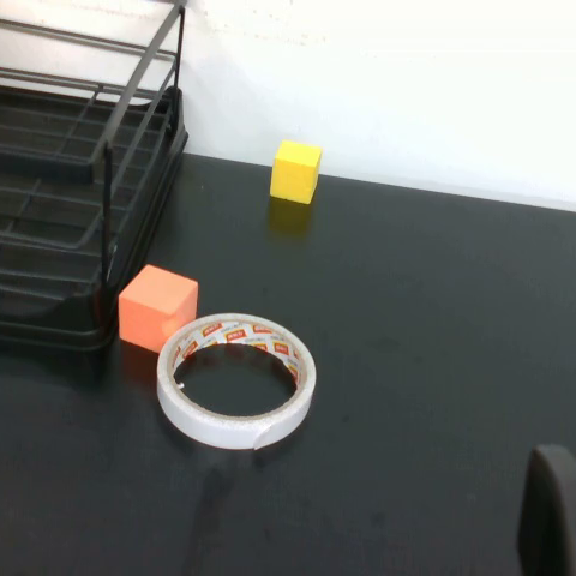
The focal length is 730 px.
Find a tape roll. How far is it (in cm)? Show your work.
Location: (237, 432)
Edges: (159, 381), (315, 381)
Size in pixels = 315 − 159 = 156 px
Real size ≈ 9.2 cm
Distance from the camera = focal length × real size / size in pixels = 730 × 9.2 / 156 = 43.1 cm
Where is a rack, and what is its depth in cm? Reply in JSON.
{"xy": [77, 162], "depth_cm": 37.1}
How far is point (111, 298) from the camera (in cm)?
46.5
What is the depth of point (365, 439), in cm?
43.5
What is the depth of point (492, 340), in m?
0.525
